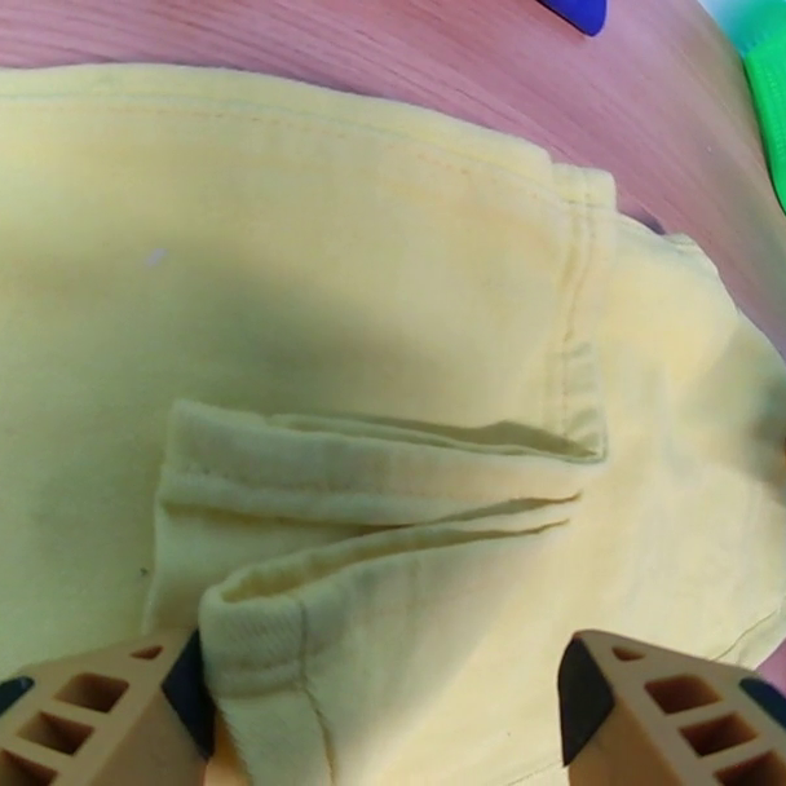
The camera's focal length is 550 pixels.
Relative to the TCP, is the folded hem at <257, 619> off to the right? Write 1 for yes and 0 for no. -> 0
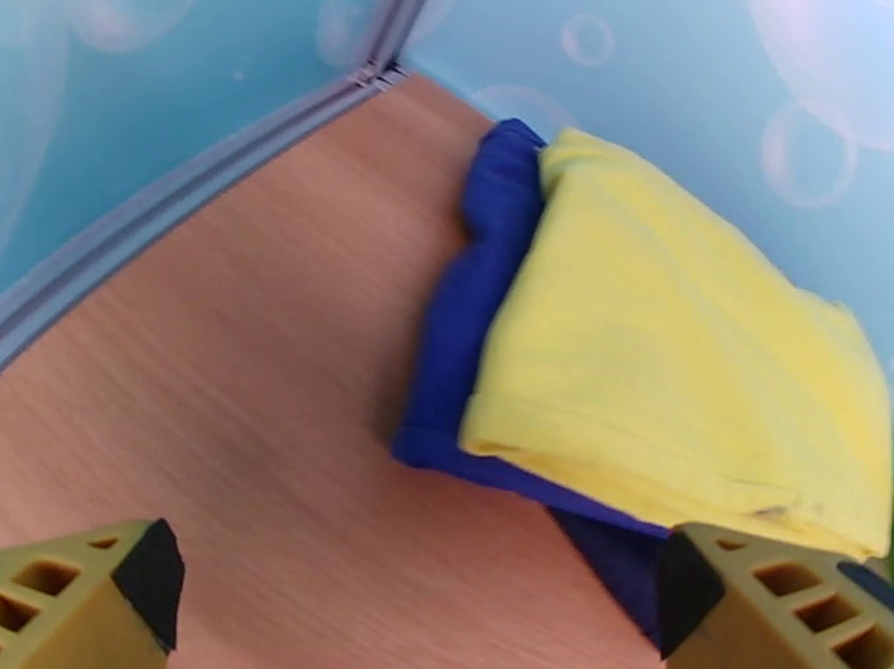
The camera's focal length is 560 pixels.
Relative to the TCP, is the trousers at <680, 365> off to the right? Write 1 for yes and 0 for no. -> 1
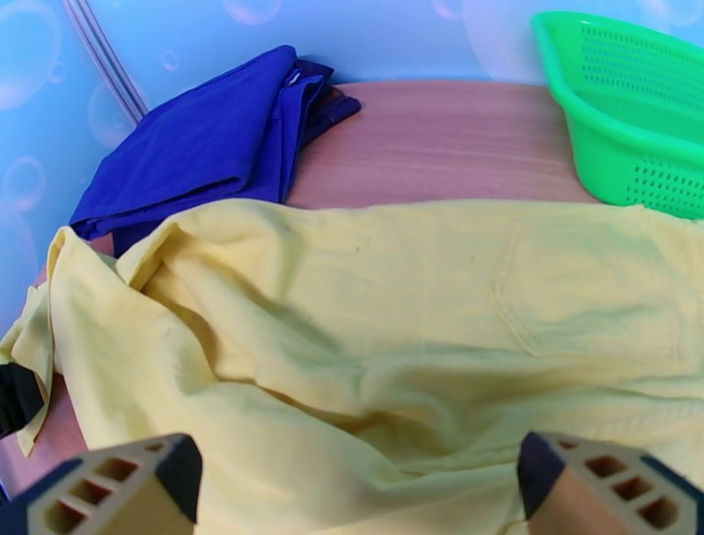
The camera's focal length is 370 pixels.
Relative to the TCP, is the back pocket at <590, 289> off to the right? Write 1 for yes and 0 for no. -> 1
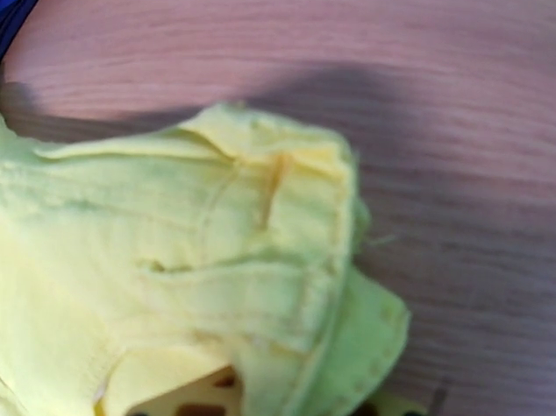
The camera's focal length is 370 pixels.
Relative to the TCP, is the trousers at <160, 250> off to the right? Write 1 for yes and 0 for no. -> 0
